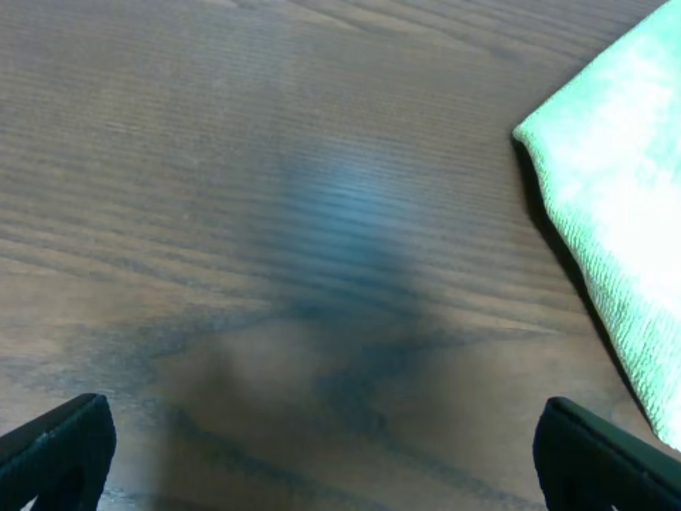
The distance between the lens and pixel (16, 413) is 158 mm.
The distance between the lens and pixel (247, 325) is 189 mm.
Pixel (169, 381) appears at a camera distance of 174 mm.
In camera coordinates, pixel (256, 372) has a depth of 182 mm.
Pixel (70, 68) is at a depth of 225 mm.
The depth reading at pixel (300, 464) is 171 mm.
